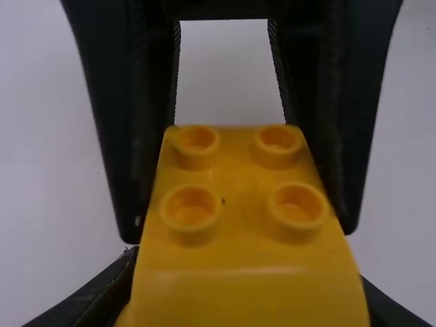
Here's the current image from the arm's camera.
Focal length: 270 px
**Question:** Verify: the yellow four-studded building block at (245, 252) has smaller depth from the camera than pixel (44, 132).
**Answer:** Yes.

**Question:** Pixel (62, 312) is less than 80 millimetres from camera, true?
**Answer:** Yes.

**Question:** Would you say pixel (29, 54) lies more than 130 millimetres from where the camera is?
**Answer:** Yes.

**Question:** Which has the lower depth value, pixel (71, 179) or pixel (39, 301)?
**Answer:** pixel (39, 301)

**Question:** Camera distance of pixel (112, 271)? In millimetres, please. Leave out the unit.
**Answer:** 70

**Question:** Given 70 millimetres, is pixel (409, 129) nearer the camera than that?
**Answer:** No.

